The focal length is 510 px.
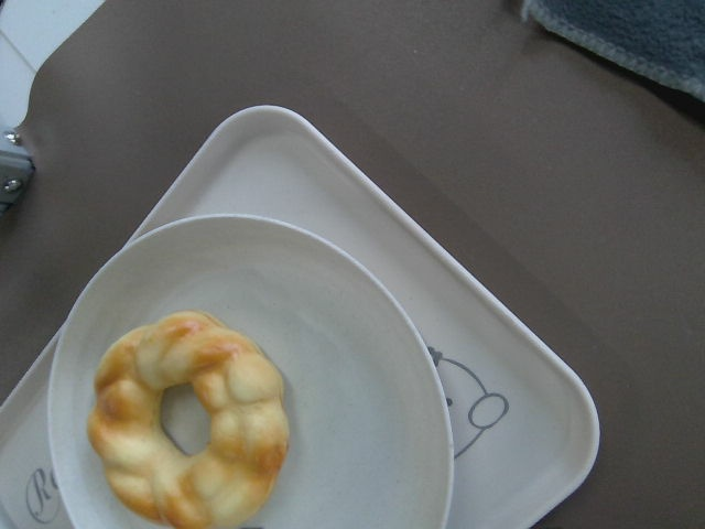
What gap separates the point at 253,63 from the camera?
0.253m

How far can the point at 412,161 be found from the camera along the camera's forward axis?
0.231 meters

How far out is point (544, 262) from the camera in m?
0.215

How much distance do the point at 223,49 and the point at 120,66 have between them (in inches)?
2.48

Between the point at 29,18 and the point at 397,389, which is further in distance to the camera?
the point at 29,18

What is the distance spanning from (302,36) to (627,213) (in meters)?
0.167

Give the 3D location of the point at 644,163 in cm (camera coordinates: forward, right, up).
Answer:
(20.4, 11.7, 4.0)

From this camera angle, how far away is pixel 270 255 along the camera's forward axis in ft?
0.821

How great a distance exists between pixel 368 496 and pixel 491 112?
183 millimetres

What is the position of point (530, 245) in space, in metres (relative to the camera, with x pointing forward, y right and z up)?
(0.217, 0.075, 0.008)

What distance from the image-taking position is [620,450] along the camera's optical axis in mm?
208

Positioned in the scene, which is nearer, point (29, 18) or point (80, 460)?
point (80, 460)

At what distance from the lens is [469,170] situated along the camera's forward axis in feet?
0.734

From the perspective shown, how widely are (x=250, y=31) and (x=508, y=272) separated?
17.1 centimetres

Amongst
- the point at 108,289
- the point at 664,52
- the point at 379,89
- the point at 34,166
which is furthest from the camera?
the point at 34,166

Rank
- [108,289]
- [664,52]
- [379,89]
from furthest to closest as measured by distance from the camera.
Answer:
1. [108,289]
2. [379,89]
3. [664,52]

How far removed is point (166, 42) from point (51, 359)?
186 millimetres

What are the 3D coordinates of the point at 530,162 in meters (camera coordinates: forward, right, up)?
(0.217, 0.075, 0.043)

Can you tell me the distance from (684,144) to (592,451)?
4.96 inches

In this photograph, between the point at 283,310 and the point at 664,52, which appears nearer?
the point at 664,52

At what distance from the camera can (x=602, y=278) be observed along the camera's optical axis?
0.686ft

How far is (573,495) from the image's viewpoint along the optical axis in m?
0.213

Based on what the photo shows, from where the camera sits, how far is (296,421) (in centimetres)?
24.8
